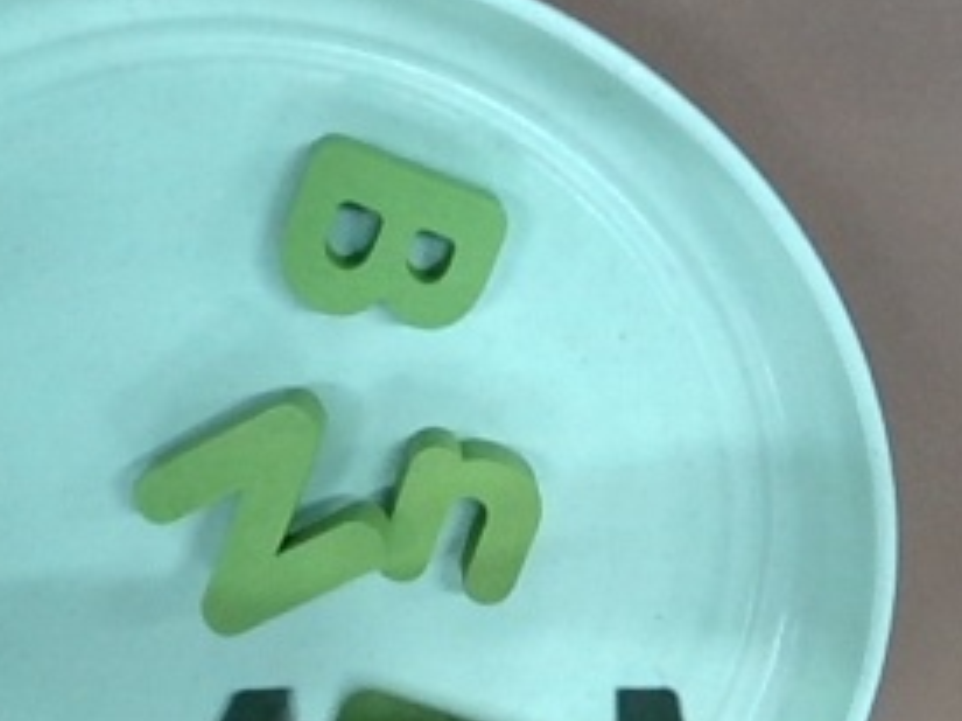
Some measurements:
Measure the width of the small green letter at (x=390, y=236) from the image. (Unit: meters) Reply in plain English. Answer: In reality, the small green letter at (x=390, y=236) is 0.031 m wide.
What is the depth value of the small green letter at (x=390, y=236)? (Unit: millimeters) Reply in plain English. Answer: From the viewpoint of this photo, the small green letter at (x=390, y=236) is 202 mm away.
